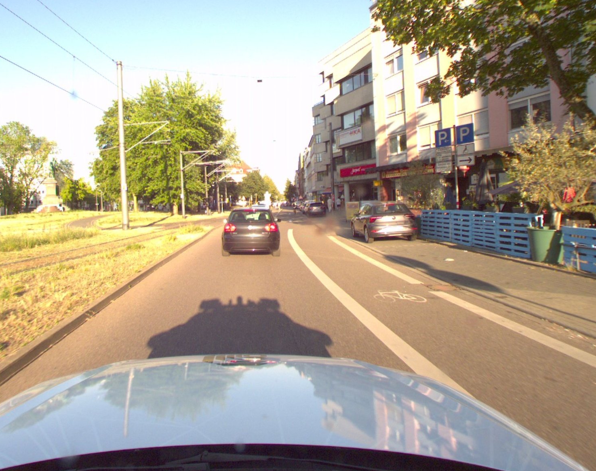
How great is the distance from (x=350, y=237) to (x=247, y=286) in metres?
10.4

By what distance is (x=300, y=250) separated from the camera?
12.7m

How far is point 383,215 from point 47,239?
44.2 feet

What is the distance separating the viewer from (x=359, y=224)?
16.1 m

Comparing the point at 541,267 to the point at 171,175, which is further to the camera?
the point at 171,175

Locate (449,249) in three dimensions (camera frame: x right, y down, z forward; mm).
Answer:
(4139, 350, 12115)

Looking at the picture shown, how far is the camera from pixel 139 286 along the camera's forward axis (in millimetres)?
7112

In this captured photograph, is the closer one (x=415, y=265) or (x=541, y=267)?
(x=541, y=267)

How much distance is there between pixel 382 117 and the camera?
31.5 metres

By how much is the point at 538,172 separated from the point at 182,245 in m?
9.79

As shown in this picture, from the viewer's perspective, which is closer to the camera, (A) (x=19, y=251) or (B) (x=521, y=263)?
(B) (x=521, y=263)

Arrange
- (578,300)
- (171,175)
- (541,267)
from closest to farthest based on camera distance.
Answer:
(578,300) → (541,267) → (171,175)

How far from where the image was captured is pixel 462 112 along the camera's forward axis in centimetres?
2521

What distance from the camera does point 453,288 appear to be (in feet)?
25.4

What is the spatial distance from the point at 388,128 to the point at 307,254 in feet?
71.0

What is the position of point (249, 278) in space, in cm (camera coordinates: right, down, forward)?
(-107, 87, 810)

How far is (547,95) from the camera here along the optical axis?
21.0 metres

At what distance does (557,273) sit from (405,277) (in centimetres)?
265

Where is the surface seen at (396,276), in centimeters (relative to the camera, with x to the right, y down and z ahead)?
(191, 81, 864)

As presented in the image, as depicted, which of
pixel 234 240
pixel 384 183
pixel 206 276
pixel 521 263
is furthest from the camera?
pixel 384 183

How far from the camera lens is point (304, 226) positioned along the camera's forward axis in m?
25.6

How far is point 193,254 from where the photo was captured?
11.6m

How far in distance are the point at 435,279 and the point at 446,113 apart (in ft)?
67.7
